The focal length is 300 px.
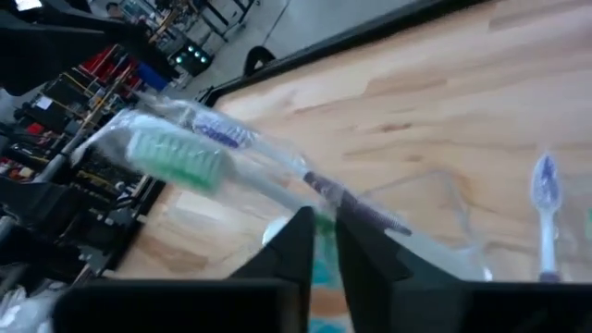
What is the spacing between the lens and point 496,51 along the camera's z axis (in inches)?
9.83

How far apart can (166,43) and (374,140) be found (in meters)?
5.509

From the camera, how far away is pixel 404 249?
7.2cm

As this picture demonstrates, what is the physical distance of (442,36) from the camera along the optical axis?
0.302 m

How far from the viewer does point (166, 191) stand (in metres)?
0.591

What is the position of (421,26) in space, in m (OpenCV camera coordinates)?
(0.141, -0.159, 0.334)

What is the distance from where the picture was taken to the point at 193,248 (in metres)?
0.402

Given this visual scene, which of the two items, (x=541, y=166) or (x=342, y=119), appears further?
(x=342, y=119)

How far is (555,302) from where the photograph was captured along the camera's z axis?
35 millimetres

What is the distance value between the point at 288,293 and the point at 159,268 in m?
0.460

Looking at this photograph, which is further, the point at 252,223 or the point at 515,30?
the point at 252,223

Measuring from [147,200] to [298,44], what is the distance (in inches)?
101.73

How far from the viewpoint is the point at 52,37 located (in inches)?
8.45

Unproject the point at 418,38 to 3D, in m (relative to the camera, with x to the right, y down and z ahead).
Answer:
(0.134, -0.141, 0.326)

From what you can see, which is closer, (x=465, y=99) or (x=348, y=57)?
(x=465, y=99)

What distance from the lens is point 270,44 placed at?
3357mm

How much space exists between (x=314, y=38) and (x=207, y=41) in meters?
3.213

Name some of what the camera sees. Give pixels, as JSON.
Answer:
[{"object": "wrapped green-headed toothbrush", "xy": [176, 153]}]
